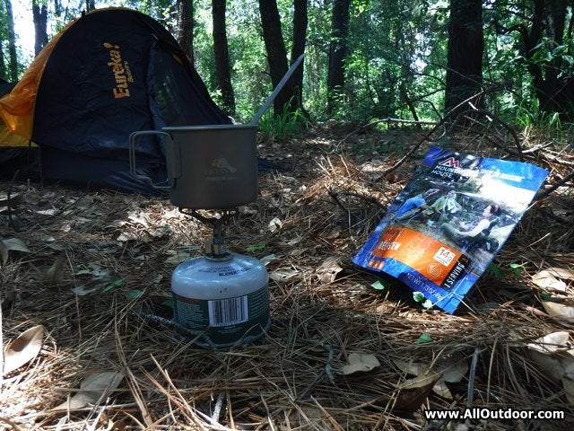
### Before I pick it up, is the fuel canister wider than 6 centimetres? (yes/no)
yes

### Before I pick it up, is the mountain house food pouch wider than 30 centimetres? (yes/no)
no

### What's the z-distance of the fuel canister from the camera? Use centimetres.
66.0 centimetres

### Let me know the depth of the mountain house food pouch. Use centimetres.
77.8 centimetres

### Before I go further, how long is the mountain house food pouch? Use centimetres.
22.7 centimetres

